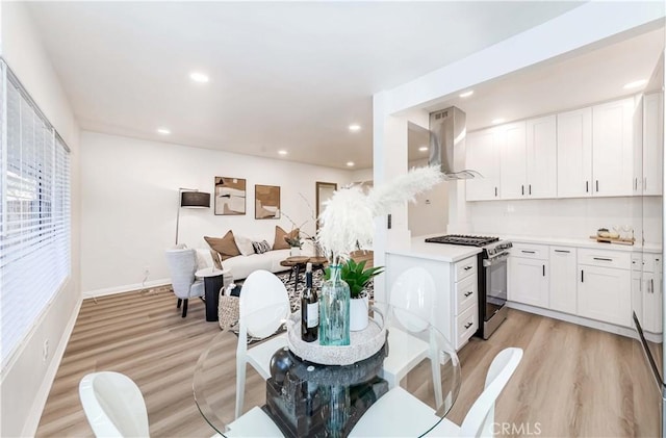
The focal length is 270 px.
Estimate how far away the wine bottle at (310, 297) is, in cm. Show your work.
Endpoints: (309, 263), (309, 342)
Actual span ≈ 38.6 cm
Span in pixels = 342 - 263 = 79 px
Depth = focal length * actual span / span in pixels = 270 * 38.6 / 79 = 131.9 cm
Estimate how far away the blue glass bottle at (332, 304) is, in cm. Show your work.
Endpoints: (334, 264), (334, 345)
Actual span ≈ 37.3 cm
Span in pixels = 345 - 264 = 81 px
Depth = focal length * actual span / span in pixels = 270 * 37.3 / 81 = 124.3 cm
